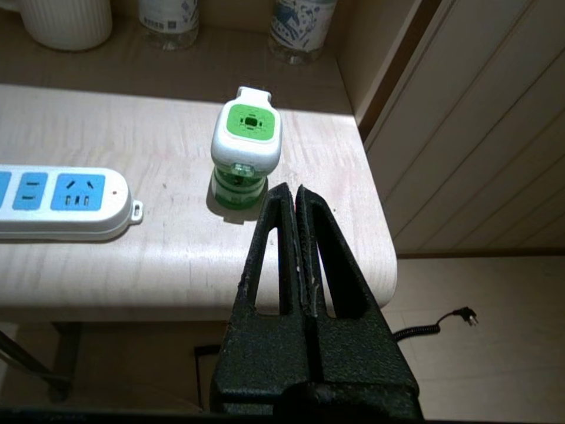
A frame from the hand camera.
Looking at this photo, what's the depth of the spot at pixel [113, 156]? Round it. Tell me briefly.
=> Its depth is about 34 cm.
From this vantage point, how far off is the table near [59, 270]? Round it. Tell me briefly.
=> Its depth is about 28 cm.
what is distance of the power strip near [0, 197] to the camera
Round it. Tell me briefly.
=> 26 cm from the camera.
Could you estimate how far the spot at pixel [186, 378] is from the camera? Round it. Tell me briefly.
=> It's about 96 cm away.
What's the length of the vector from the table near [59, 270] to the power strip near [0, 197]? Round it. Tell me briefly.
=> 7 cm
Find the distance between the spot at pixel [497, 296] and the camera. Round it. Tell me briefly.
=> The camera is 129 cm from the spot at pixel [497, 296].
